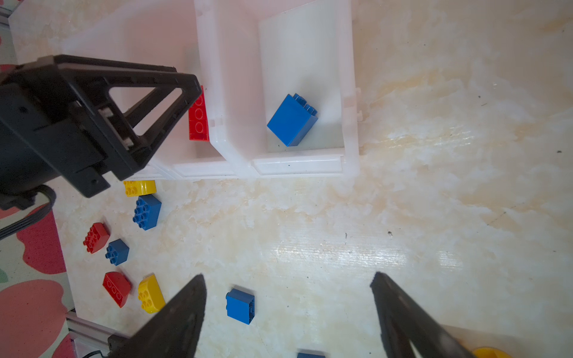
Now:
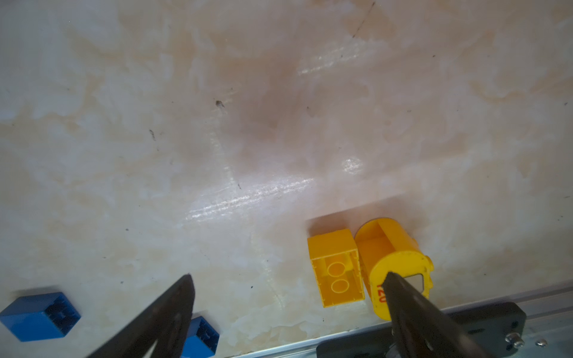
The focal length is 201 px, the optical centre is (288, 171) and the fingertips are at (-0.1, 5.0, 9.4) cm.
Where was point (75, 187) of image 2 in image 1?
[294, 246]
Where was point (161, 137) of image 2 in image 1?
[350, 238]
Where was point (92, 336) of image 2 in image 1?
[252, 331]
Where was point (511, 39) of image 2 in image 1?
out of view
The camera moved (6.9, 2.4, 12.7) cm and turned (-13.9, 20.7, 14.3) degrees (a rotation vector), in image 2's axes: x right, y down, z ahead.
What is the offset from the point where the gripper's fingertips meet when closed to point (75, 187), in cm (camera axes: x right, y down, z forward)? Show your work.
Match in image 1: (294, 246)
Lens distortion: small
Without the rotation = (294, 246) rotated by (13.9, -20.7, -14.3) degrees = (234, 201)
Shift in x = 234 − 75 = 159 px
Pixels from centre = 234 − 288 = -54 px
Depth = (focal length × move right − pixels from centre × move ahead) ÷ shift = (201 × 6.9 − (-54) × 12.7) ÷ 159 = (1386.9 − (-685.8)) ÷ 159 = 2072.7 ÷ 159 = 13.0 cm
Right of the camera = (x − centre x) × depth ÷ focal length = (75 − 288) × 13.0 ÷ 201 = -13.8 cm
Down from the camera = (y − centre y) × depth ÷ focal length = (187 − 171) × 13.0 ÷ 201 = 1.0 cm
Offset = (right, down, depth) − fingertips = (-13.8, 1.0, 13.0) − (-0.1, 5.0, 9.4) = (-13.7, -4.0, 3.6) cm
Between the fingers? no
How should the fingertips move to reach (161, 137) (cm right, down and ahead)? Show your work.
Match in image 1: (350, 238)
Lens distortion: small
Without the rotation = (350, 238) rotated by (13.9, -20.7, -14.3) degrees = (282, 178)
Shift in x = 282 − 161 = 121 px
Pixels from centre = 282 − 288 = -6 px
Depth = (focal length × move right − pixels from centre × move ahead) ÷ shift = (201 × 6.9 − (-6) × 12.7) ÷ 121 = (1386.9 − (-76.2)) ÷ 121 = 1463.1 ÷ 121 = 12.1 cm
Right of the camera ≈ -7.7 cm
Down from the camera ≈ -1.9 cm
Offset = (right, down, depth) − fingertips = (-7.7, -1.9, 12.1) − (-0.1, 5.0, 9.4) = (-7.6, -6.9, 2.7) cm
Between the fingers? no
